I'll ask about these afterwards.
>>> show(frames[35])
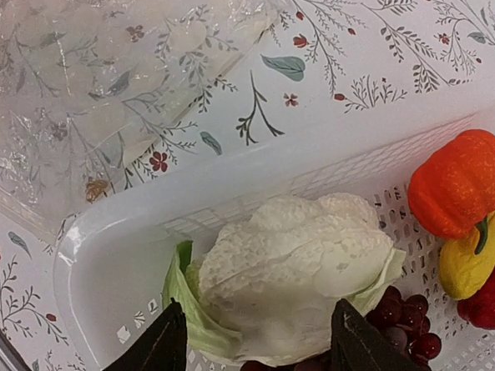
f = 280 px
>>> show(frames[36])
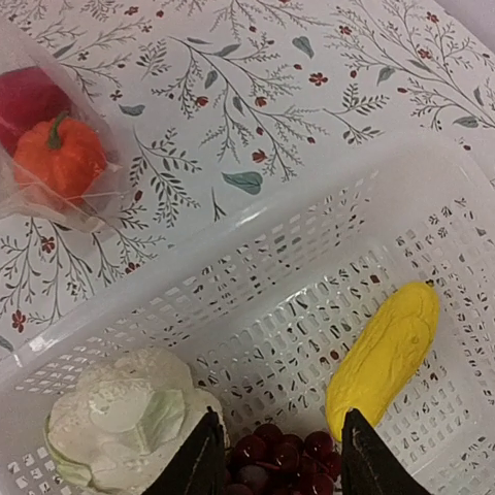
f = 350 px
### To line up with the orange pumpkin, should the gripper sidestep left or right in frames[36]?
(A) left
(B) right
(A)

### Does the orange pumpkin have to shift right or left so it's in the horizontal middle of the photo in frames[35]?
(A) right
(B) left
(B)

